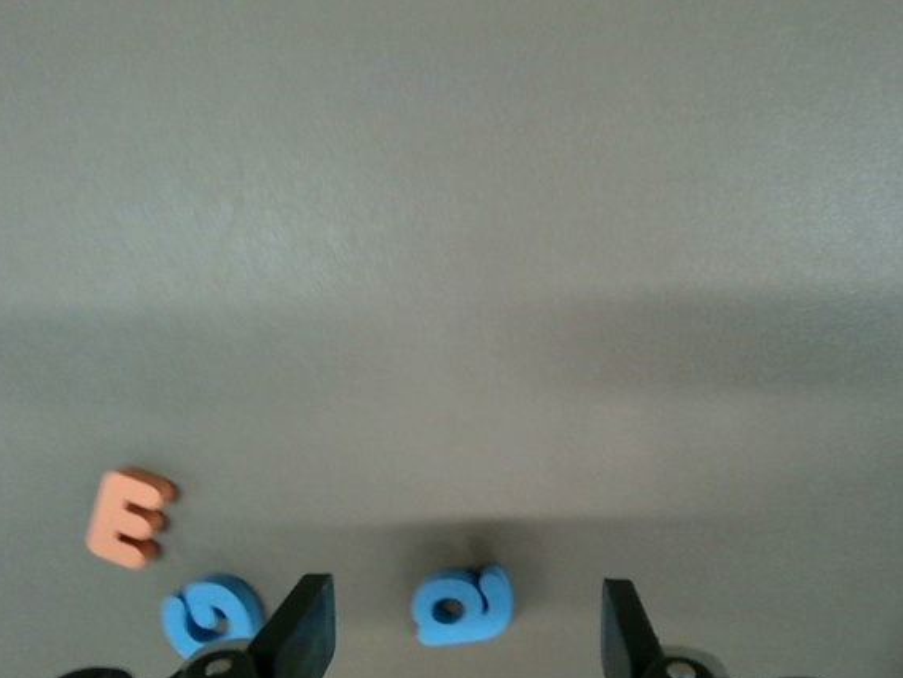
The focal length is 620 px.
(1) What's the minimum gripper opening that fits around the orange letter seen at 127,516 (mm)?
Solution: Something like 23 millimeters.
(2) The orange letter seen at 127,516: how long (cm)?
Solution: It measures roughly 3.4 centimeters.
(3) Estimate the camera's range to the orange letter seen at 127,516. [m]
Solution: The orange letter seen at 127,516 sits about 0.207 meters away.
